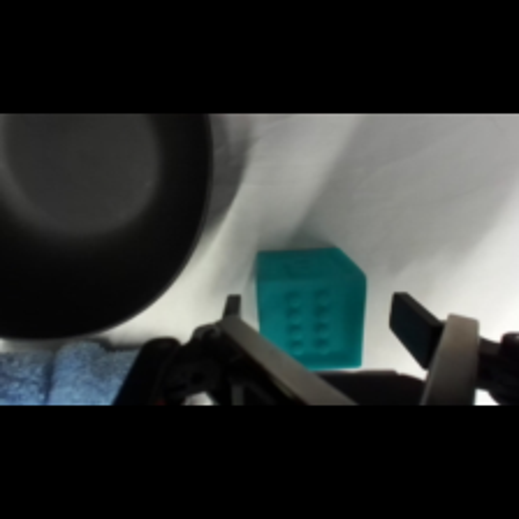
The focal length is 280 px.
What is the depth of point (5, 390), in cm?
14.8
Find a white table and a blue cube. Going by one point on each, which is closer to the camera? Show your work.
White table: at (441, 198), depth ~ 17.4 cm
Blue cube: at (311, 306), depth ~ 13.8 cm
Compare the depths: 13.8 < 17.4
Closer: blue cube
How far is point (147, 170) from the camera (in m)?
0.167
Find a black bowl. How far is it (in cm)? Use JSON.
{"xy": [98, 214], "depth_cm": 17.3}
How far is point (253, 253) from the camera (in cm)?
18.2
